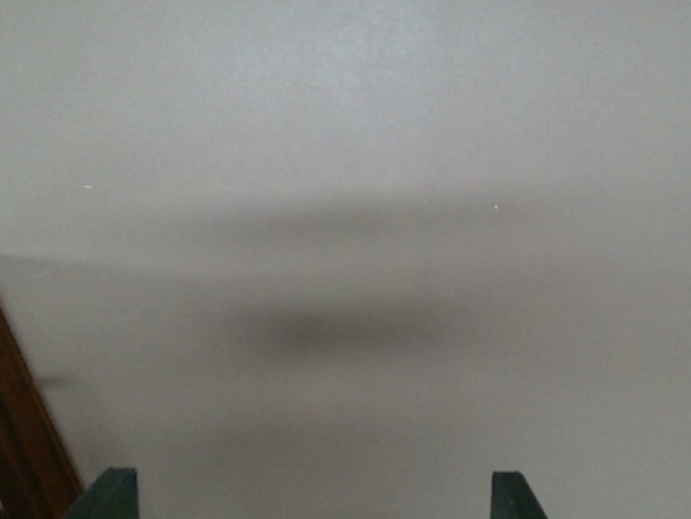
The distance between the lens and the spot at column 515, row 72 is 18 in.
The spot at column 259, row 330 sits 20 in from the camera.
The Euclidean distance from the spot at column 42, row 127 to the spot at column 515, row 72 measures 15 in.
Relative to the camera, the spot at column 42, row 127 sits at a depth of 19 in.
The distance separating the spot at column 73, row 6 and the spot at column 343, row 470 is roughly 17 in.
